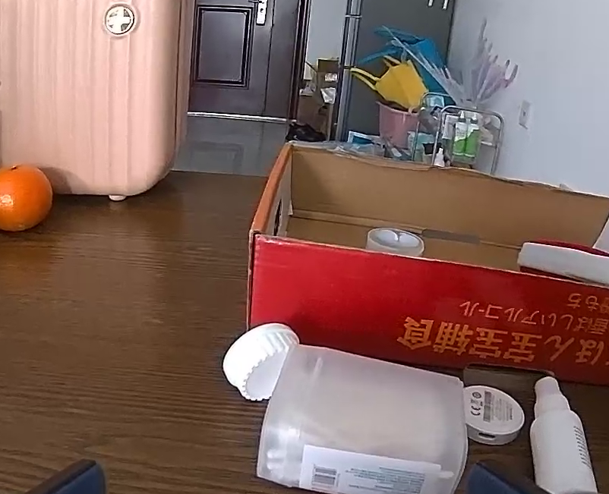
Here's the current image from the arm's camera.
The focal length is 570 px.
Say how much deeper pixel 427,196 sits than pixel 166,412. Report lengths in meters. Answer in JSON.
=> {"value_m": 0.247}
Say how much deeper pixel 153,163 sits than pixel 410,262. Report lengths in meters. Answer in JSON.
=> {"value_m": 0.213}
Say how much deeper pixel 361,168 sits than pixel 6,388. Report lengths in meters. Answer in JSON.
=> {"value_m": 0.244}
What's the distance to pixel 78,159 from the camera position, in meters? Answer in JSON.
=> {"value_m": 0.495}
